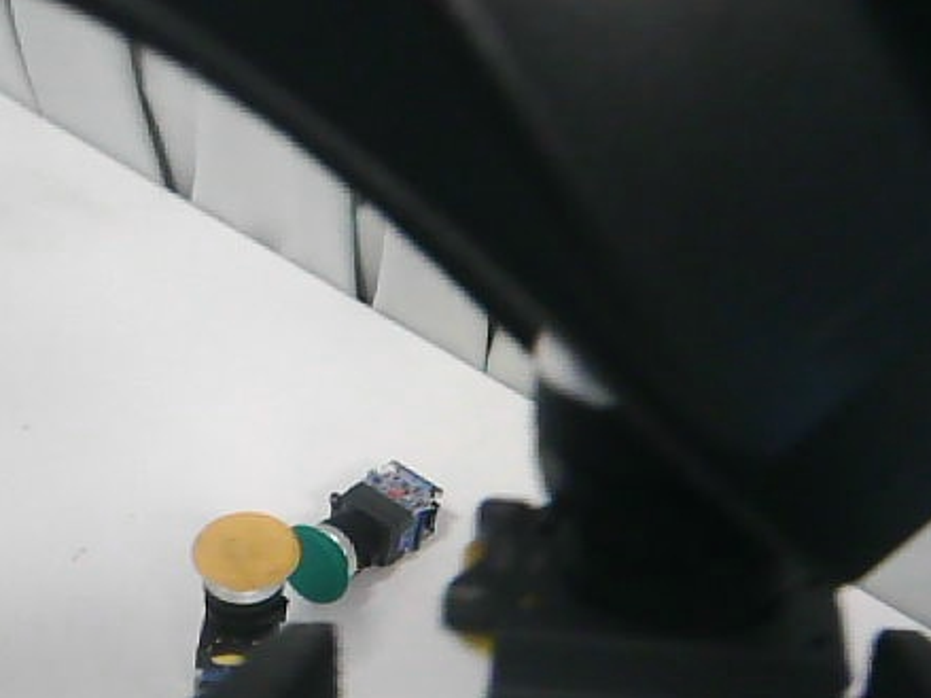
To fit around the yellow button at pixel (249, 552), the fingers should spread 39 millimetres.
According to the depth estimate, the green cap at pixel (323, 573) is 477 millimetres from the camera.
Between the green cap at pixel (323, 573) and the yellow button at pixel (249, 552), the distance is 76 millimetres.
